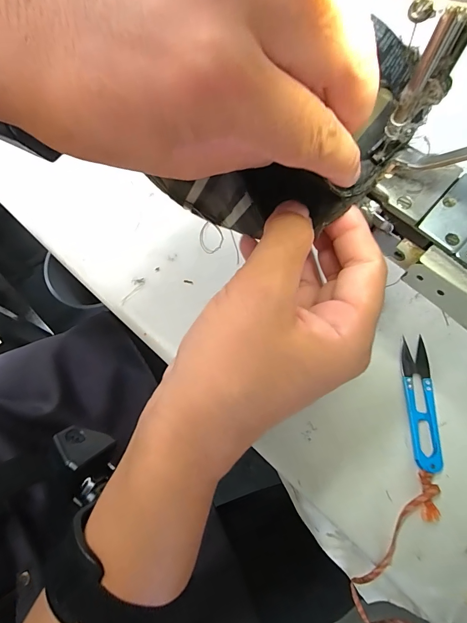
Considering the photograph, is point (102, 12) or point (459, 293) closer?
point (102, 12)

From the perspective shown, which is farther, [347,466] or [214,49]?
[347,466]

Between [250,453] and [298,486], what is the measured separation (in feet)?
2.631

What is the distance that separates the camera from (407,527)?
233 millimetres

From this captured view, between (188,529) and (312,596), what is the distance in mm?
299

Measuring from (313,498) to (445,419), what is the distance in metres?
0.120

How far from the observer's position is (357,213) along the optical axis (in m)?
0.170

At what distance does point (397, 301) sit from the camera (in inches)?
11.65

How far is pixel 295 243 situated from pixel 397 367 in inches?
7.17

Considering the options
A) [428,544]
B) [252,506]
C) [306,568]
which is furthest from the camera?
[252,506]

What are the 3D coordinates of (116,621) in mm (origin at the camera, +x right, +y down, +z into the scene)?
(-52, 137, 143)

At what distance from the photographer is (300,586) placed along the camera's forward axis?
0.361m

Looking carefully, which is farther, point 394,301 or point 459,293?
point 394,301

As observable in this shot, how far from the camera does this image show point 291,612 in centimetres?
33.6

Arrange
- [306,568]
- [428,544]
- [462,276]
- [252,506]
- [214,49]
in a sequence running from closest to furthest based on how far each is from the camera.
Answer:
[214,49] → [462,276] → [428,544] → [306,568] → [252,506]

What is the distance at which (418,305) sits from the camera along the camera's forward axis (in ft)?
0.966

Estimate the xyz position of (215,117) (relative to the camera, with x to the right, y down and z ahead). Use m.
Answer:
(-0.005, -0.056, 0.100)

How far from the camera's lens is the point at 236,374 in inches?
5.00

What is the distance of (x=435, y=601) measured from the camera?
219 mm

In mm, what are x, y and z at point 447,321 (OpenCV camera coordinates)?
(182, 9, 287)

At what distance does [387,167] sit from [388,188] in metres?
0.010

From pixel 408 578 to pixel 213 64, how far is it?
310 millimetres

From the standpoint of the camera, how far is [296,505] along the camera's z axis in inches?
11.16
